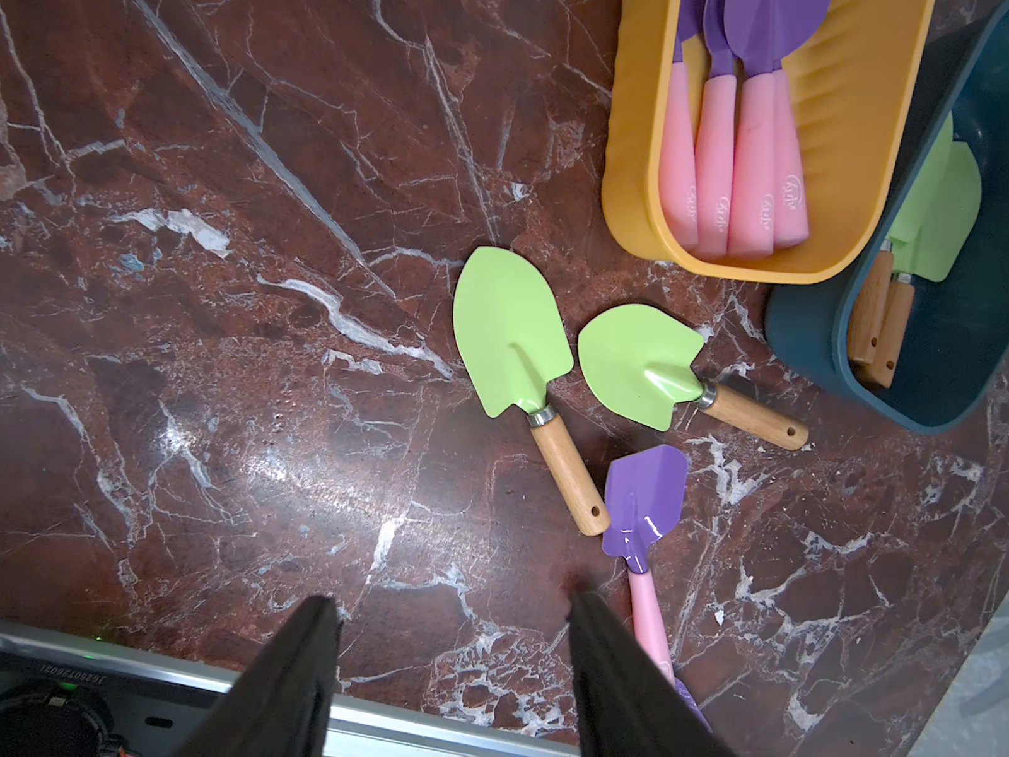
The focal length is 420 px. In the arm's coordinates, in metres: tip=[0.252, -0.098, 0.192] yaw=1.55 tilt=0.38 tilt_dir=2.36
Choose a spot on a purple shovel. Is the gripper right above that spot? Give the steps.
Purple shovel: at (770, 27)
Spot straight below the gripper: (374, 402)
Offset right in the image ≈ 0.241 m
Offset up in the image ≈ 0.211 m
Image right, in the arm's axes = (cos(yaw), sin(yaw)) = (cos(1.55), sin(1.55)) = (0.021, 1.000)
Image up, in the arm's axes = (-sin(yaw), cos(yaw)) = (-1.000, 0.021)
Move = offset right × image right + offset up × image up = 0.241 × (0.021, 1.000) + 0.211 × (-1.000, 0.021) = (-0.206, 0.245) m
New position = tip + move = (0.252, -0.098) + (-0.206, 0.245) = (0.046, 0.147) m
Distance to move = √((-0.206)² + 0.245²) = 0.320 m
Lined up (within 0.02 m)? 0.320 ≥ 0.02, so no
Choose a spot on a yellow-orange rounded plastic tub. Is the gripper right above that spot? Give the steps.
Yellow-orange rounded plastic tub: at (851, 72)
Spot straight below the gripper: (374, 402)
Offset right in the image ≈ 0.292 m
Offset up in the image ≈ 0.188 m
Image right, in the arm's axes = (cos(yaw), sin(yaw)) = (cos(1.55), sin(1.55)) = (0.021, 1.000)
Image up, in the arm's axes = (-sin(yaw), cos(yaw)) = (-1.000, 0.021)
Move = offset right × image right + offset up × image up = 0.292 × (0.021, 1.000) + 0.188 × (-1.000, 0.021) = (-0.182, 0.296) m
New position = tip + move = (0.252, -0.098) + (-0.182, 0.296) = (0.070, 0.198) m
Distance to move = √((-0.182)² + 0.296²) = 0.347 m
Lined up (within 0.02 m)? 0.347 ≥ 0.02, so no
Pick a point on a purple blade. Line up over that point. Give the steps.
Purple blade: at (649, 477)
Spot straight below the gripper: (374, 402)
Offset right in the image ≈ 0.194 m
Offset up in the image ≈ -0.061 m
Image right, in the arm's axes = (cos(yaw), sin(yaw)) = (cos(1.55), sin(1.55)) = (0.021, 1.000)
Image up, in the arm's axes = (-sin(yaw), cos(yaw)) = (-1.000, 0.021)
Move = offset right × image right + offset up × image up = 0.194 × (0.021, 1.000) + (-0.061) × (-1.000, 0.021) = (0.065, 0.193) m
New position = tip + move = (0.252, -0.098) + (0.065, 0.193) = (0.317, 0.095) m
Distance to move = √(0.065² + 0.193²) = 0.204 m
Lined up already (within 0.02 m)? 0.204 ≥ 0.02, so no
